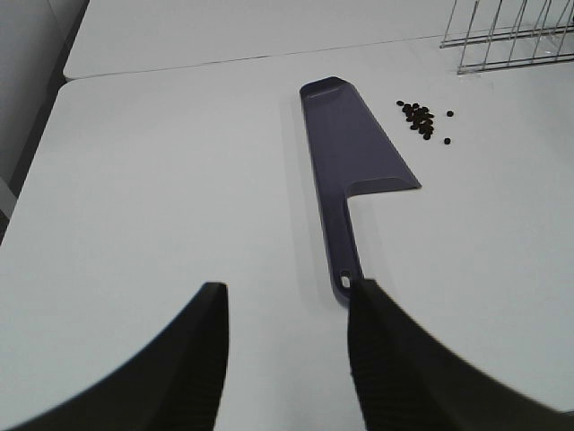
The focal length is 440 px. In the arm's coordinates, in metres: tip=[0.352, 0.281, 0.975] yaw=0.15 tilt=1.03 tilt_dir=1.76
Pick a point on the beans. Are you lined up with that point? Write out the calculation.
Beans: at (420, 118)
Spot straight below the gripper: below the image
Error right in the image: about 0.129 m
Error up in the image: about 0.287 m
Image right, in the arm's axes = (cos(yaw), sin(yaw)) = (cos(0.15), sin(0.15)) = (0.989, 0.149)
Image up, in the arm's axes = (-sin(yaw), cos(yaw)) = (-0.149, 0.989)
Move = error right * image right + error up * image up = 0.129 * (0.989, 0.149) + 0.287 * (-0.149, 0.989) = (0.085, 0.303) m
Target = tip + move = (0.352, 0.281) + (0.085, 0.303) = (0.437, 0.584) m
Length of the move = sqrt(0.085^2 + 0.303^2) = 0.315 m
Lined up (within 0.02 m)? 0.315 >= 0.02, so no
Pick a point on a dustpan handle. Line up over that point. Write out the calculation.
Dustpan handle: at (345, 260)
Spot straight below the gripper: below the image
Error right in the image: about 0.043 m
Error up in the image: about 0.124 m
Image right, in the arm's axes = (cos(yaw), sin(yaw)) = (cos(0.15), sin(0.15)) = (0.989, 0.149)
Image up, in the arm's axes = (-sin(yaw), cos(yaw)) = (-0.149, 0.989)
Move = error right * image right + error up * image up = 0.043 * (0.989, 0.149) + 0.124 * (-0.149, 0.989) = (0.024, 0.129) m
Target = tip + move = (0.352, 0.281) + (0.024, 0.129) = (0.376, 0.410) m
Length of the move = sqrt(0.024^2 + 0.129^2) = 0.131 m
Lined up before the move (within 0.02 m)? 0.131 >= 0.02, so no
